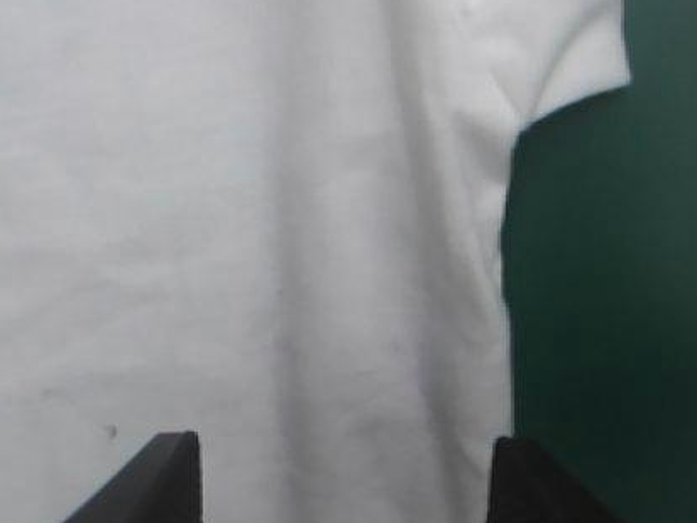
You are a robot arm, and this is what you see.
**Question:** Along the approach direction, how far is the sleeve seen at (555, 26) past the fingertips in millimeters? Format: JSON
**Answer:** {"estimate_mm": 43}

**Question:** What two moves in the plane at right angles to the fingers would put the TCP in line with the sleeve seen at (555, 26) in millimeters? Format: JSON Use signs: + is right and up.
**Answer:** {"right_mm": 35, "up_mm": 63}

